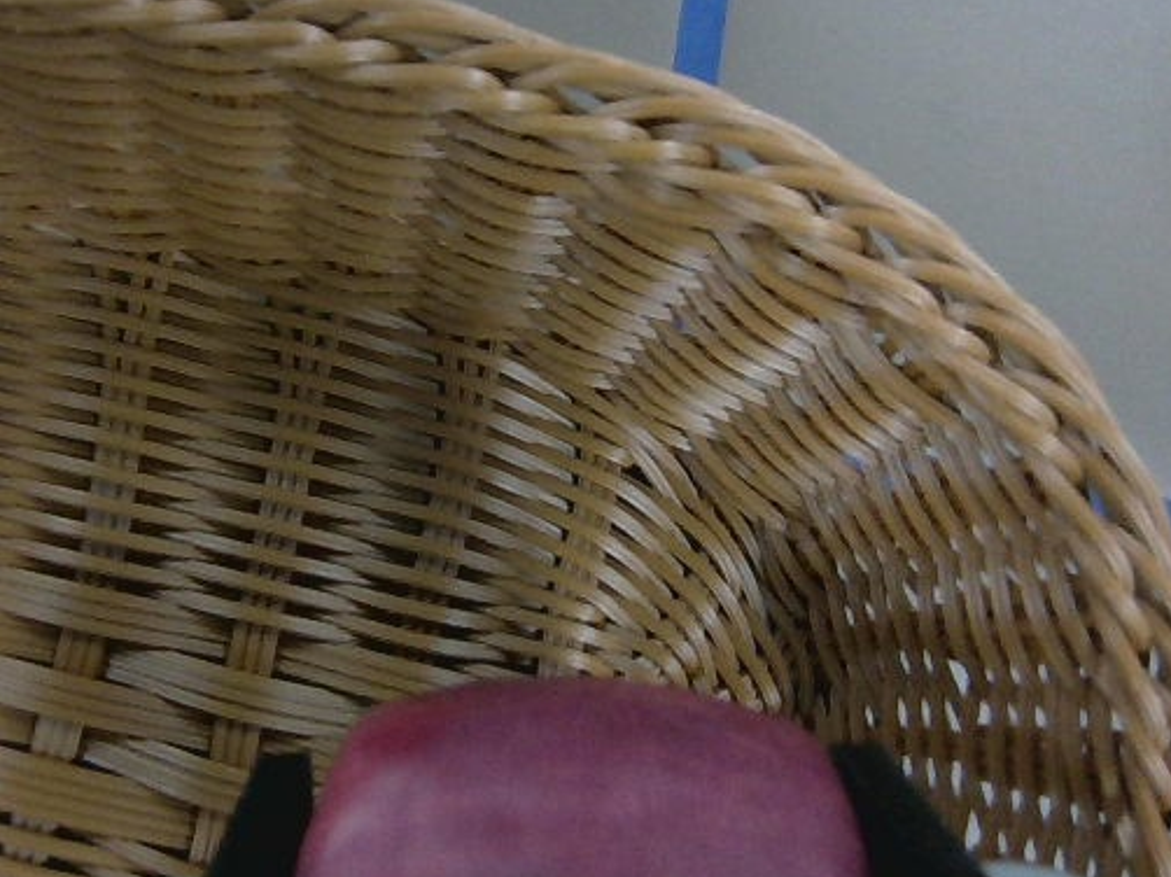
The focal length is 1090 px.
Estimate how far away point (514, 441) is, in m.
0.209
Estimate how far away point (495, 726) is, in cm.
14.0
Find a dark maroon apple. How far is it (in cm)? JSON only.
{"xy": [563, 822], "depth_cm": 12.8}
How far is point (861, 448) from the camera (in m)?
0.186
